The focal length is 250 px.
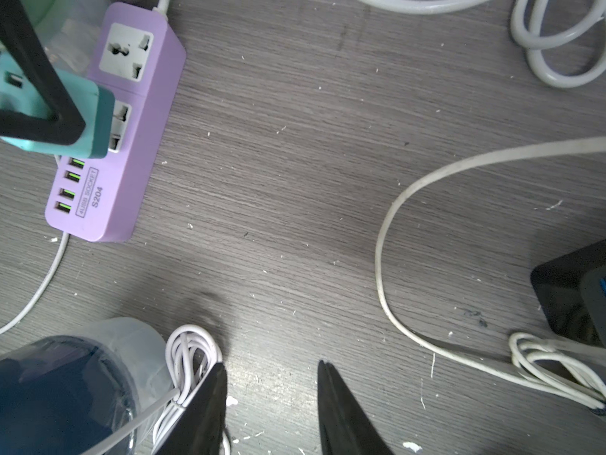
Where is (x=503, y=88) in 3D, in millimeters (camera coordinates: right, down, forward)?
(143, -94, 202)

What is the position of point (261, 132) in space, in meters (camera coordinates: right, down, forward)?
(-0.034, -0.070, 0.200)

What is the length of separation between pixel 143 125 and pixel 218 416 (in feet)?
0.59

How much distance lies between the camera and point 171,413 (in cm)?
17.7

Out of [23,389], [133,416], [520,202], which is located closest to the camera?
[23,389]

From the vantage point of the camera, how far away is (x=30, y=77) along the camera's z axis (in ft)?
0.32

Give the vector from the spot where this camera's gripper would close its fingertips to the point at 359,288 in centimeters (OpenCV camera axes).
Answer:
(5.0, -0.9, 10.1)

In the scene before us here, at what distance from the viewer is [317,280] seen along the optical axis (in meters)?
0.20

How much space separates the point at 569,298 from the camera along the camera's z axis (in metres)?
0.18

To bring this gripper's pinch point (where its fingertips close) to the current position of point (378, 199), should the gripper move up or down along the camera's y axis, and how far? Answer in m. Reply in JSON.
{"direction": "up", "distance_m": 0.071}

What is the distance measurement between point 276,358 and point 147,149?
18.0 cm

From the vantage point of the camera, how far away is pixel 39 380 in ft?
0.34

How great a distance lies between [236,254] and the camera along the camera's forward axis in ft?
0.64

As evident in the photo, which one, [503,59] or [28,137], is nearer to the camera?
[28,137]

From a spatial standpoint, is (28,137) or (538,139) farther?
(538,139)

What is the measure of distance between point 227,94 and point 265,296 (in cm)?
15.3

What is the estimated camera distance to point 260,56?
0.661 feet

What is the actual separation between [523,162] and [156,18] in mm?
276

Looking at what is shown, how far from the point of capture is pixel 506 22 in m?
0.20

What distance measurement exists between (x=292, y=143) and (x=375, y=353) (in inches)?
6.31

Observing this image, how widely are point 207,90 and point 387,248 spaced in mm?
183

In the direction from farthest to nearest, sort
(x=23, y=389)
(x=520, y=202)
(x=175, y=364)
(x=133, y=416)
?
1. (x=520, y=202)
2. (x=175, y=364)
3. (x=133, y=416)
4. (x=23, y=389)

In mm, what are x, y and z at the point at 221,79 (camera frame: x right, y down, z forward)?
(-67, -112, 201)

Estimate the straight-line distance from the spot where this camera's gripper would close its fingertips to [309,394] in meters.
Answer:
0.12

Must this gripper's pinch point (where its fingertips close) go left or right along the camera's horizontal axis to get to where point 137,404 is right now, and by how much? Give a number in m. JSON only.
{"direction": "left", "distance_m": 0.088}

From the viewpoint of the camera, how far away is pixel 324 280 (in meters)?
0.20

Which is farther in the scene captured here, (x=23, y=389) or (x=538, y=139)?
(x=538, y=139)
